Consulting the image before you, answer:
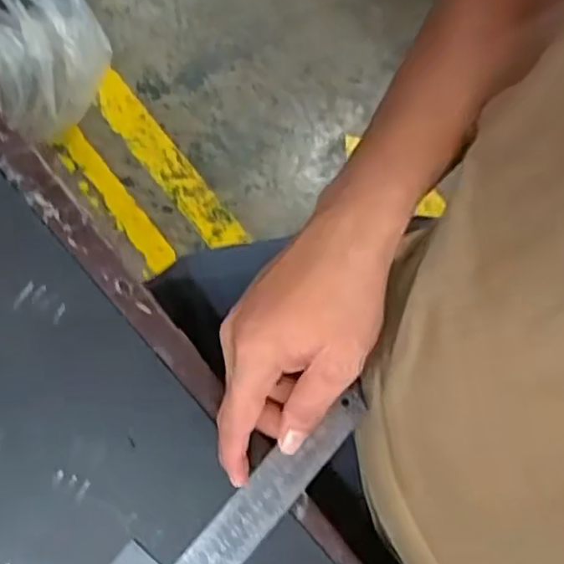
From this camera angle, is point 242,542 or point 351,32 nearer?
point 242,542

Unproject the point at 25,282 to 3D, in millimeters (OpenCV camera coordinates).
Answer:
(-169, 0, 409)

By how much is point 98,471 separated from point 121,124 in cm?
108.6

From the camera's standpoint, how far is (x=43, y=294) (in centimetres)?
40.8

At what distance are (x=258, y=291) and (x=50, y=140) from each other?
106.0 cm

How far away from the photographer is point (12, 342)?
0.392 meters

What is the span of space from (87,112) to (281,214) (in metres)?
0.442

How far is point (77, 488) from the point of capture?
0.370 m

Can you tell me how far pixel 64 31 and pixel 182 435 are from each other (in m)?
1.073

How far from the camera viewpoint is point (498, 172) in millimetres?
346

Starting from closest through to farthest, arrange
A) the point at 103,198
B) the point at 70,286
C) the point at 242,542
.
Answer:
the point at 242,542 < the point at 70,286 < the point at 103,198

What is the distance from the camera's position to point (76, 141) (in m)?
1.297

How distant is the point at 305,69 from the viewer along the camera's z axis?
58.53 inches

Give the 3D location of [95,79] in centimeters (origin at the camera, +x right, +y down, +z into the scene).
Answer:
(-37.3, -40.1, 128.2)

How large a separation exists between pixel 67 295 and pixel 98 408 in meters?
0.079

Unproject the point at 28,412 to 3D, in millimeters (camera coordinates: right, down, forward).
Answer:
(-156, 80, 378)

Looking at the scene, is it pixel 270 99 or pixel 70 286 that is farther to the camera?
pixel 270 99

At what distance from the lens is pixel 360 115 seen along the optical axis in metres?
1.468

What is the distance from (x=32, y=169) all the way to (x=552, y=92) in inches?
12.52

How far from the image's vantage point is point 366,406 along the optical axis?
0.420 metres

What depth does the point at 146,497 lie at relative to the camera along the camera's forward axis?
37.6 centimetres

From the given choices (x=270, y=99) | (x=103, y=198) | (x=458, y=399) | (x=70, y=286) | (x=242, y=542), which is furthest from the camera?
(x=270, y=99)
